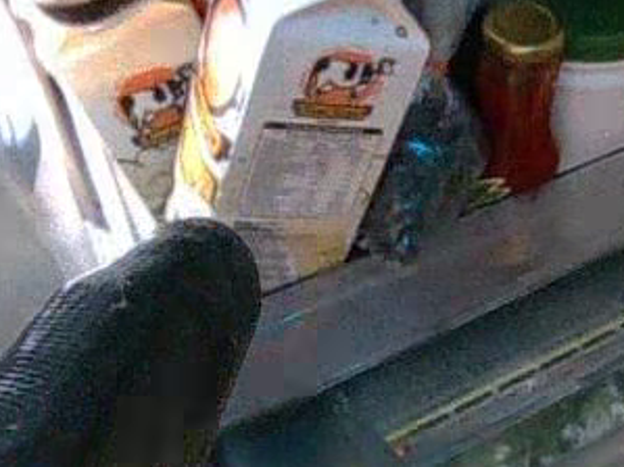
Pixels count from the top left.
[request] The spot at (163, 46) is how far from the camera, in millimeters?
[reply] 383 millimeters
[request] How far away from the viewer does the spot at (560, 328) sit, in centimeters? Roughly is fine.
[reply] 49 centimeters
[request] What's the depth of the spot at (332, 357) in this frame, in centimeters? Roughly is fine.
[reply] 46 centimeters
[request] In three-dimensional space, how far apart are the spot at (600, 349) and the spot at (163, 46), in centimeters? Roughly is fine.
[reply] 30 centimeters
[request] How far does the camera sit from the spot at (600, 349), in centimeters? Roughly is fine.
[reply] 49 centimeters
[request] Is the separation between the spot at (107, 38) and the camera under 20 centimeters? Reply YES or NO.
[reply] NO
